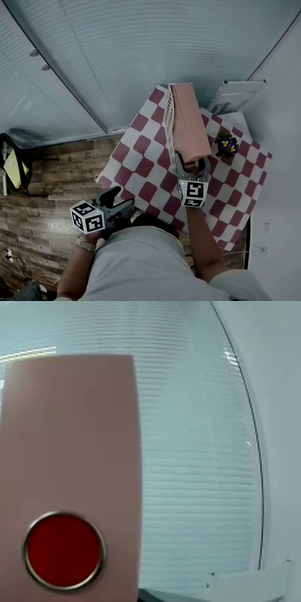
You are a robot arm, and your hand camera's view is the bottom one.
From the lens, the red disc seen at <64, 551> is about 5 cm away.
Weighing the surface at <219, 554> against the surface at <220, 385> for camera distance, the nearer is the surface at <219, 554>.
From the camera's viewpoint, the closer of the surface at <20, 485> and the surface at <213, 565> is the surface at <20, 485>.
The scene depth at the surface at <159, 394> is 67 cm.
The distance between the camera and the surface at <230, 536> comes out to 58 cm.
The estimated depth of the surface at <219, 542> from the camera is 57 cm.
